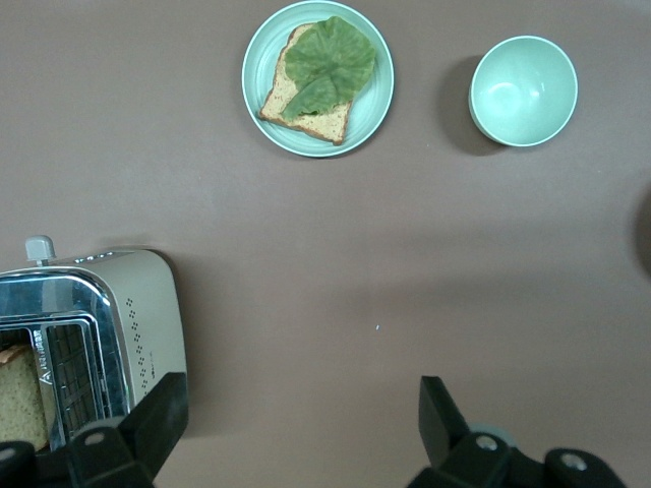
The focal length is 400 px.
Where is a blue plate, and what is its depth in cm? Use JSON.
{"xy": [371, 102], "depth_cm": 53.1}
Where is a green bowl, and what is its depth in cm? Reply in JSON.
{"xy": [523, 96], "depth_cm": 52.8}
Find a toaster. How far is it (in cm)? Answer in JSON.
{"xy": [98, 317], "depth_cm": 38.8}
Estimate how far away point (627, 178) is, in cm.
55.7
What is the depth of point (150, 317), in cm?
45.9
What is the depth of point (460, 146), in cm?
54.8
